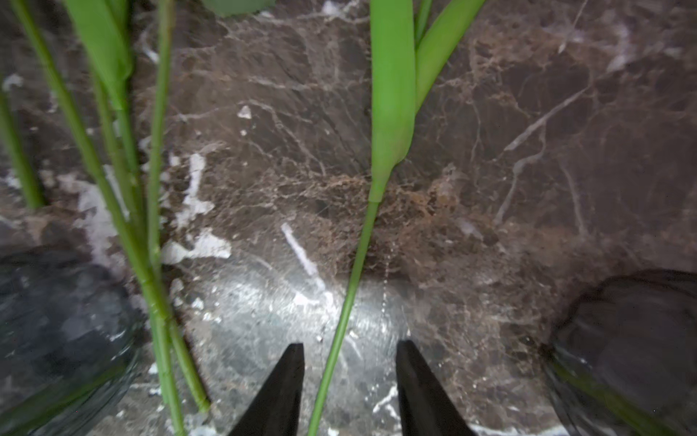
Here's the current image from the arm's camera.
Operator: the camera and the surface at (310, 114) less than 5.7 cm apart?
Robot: Nope
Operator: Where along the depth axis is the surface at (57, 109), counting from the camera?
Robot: 13.2 cm
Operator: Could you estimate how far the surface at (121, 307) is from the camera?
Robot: 13.7 cm
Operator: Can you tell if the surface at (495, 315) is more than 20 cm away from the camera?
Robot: Nope
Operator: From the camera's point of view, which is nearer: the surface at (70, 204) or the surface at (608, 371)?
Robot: The surface at (608, 371)
